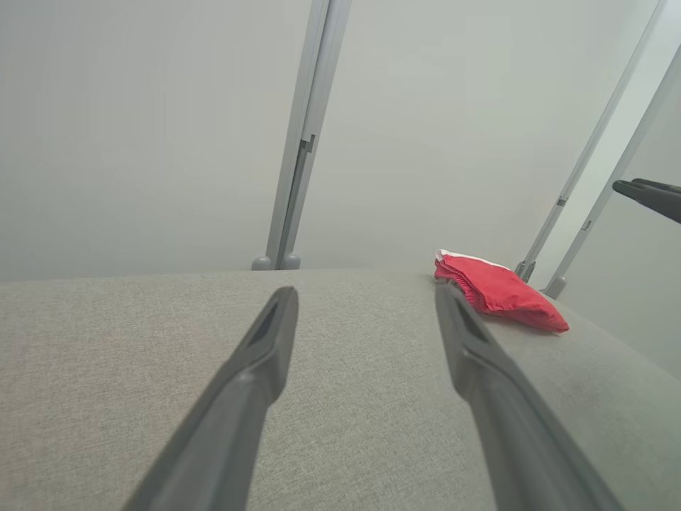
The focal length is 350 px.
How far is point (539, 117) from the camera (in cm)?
97.3
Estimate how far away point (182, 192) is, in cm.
58.9
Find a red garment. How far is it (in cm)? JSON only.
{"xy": [502, 297], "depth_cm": 45.8}
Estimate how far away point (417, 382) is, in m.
0.32
